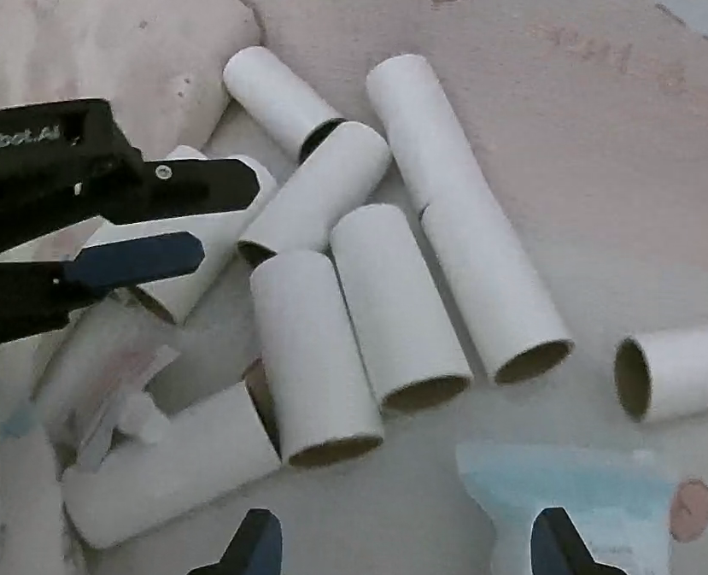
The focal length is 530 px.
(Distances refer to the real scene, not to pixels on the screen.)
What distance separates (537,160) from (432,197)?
0.293 ft

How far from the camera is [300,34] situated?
1.128 ft

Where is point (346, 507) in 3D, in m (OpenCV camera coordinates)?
(-0.004, 0.096, 0.218)

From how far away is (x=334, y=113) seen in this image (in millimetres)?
313

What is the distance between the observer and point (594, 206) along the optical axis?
0.300m

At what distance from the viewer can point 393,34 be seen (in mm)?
316

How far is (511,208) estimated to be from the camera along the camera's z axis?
307 mm

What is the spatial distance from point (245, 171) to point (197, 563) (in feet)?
0.557

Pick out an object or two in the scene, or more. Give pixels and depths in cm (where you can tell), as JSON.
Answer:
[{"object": "crumpled pink-and-white wrapper", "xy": [111, 368]}, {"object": "pale pink cartoon-cat bedsheet", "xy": [699, 162], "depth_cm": 27.7}, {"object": "pink patterned pillow", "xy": [76, 7], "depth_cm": 28.5}]

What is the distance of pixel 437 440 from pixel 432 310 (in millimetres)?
60

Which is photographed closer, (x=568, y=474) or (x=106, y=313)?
(x=568, y=474)

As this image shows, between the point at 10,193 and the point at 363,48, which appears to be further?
the point at 363,48

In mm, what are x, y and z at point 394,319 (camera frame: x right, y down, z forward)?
(18, 14, 230)

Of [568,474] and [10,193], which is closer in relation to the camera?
[10,193]

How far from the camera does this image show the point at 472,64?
12.03 inches

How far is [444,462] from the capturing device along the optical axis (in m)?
0.226

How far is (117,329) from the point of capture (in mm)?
286

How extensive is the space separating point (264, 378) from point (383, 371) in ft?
0.213
